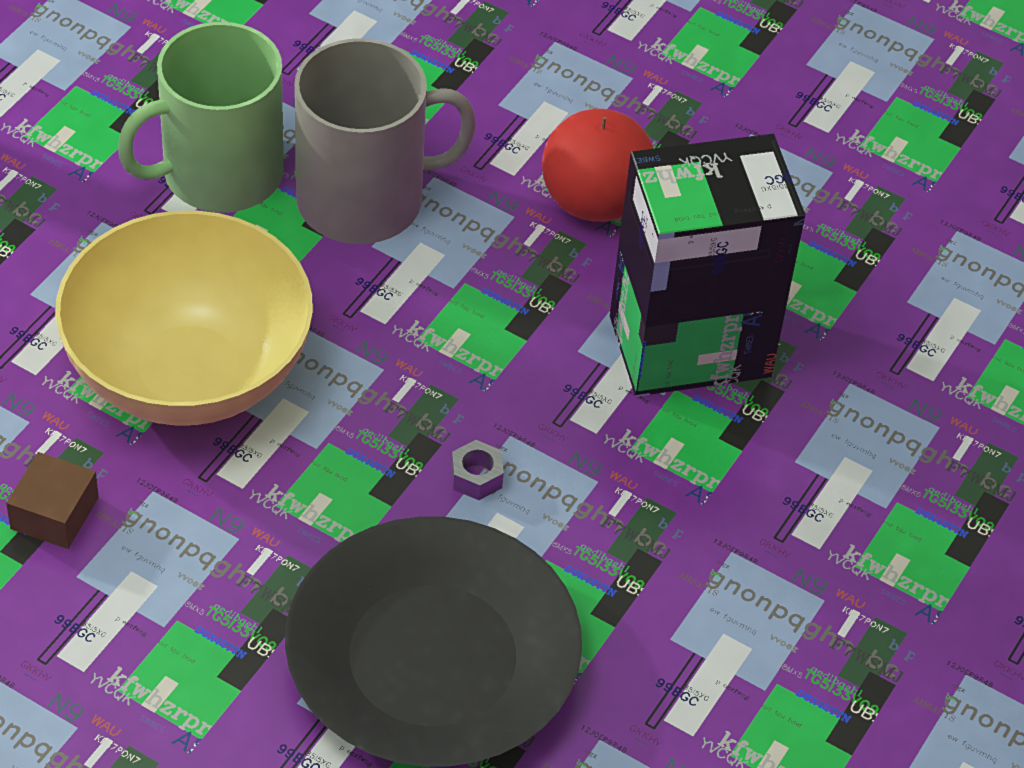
straight-line distance the plate at (433, 641) to the spot at pixel (705, 472):
0.23 metres.
distance camera to the block at (52, 500):
1.68 metres.
Euclidean the bowl at (184, 316)–the nut at (480, 458):
0.23 metres.
